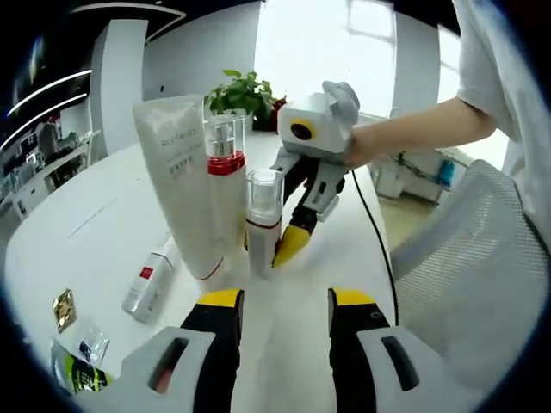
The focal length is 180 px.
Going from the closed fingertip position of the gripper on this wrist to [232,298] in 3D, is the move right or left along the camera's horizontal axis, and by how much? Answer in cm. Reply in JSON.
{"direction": "left", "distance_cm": 2.4}

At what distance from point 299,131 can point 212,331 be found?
0.570 feet

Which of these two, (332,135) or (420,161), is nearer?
(332,135)

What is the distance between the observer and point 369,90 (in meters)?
1.696

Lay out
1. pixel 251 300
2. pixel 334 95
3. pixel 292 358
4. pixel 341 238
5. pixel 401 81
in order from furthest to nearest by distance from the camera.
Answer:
pixel 401 81, pixel 341 238, pixel 251 300, pixel 334 95, pixel 292 358

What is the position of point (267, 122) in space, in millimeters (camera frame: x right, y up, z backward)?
(-65, 450, -909)

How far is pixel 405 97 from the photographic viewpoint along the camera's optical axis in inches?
59.94

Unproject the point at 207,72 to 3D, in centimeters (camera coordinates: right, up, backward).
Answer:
(-105.1, 196.4, -200.0)

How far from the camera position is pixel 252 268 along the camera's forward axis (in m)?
0.198

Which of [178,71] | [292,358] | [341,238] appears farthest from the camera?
[178,71]

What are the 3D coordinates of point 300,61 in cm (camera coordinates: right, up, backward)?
(25.7, 180.0, -173.5)

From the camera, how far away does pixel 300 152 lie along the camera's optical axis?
0.207 meters

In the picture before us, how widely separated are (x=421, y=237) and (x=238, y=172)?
0.841 ft

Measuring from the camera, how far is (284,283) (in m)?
0.198

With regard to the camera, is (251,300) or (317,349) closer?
(317,349)

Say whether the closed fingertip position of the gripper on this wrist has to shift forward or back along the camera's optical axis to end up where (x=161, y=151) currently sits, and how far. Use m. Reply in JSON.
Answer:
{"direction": "back", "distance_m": 0.038}

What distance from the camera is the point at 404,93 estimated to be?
1503 millimetres

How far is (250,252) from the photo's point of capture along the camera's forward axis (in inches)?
7.06

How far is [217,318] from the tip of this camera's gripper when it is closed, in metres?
0.059

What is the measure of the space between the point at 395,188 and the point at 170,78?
149.09 inches

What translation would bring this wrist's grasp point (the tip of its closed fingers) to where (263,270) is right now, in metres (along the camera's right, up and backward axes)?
(-0.014, -0.020, -0.067)

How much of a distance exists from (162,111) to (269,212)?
11.1 cm

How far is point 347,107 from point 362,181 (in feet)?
1.136

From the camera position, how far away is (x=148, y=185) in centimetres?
37.3

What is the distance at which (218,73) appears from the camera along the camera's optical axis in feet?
6.535

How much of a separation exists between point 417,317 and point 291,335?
0.166 metres
